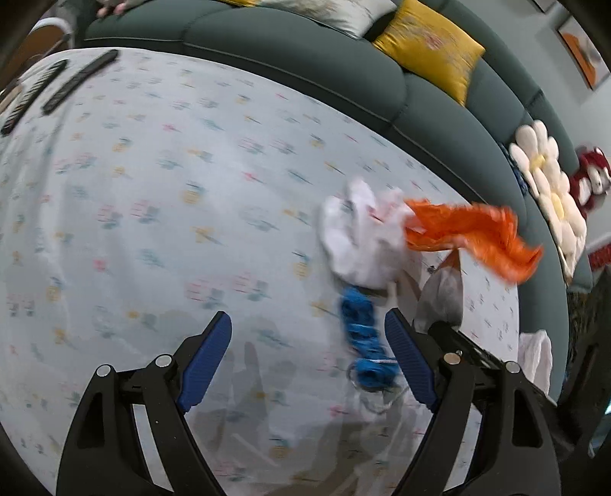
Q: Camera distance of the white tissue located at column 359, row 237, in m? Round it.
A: 0.19
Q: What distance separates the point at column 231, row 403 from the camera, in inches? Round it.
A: 5
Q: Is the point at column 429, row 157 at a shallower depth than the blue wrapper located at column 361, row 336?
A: nope
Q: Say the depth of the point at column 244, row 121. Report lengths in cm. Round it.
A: 20
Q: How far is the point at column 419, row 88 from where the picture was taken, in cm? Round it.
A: 60
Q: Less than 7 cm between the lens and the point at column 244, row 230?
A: nope
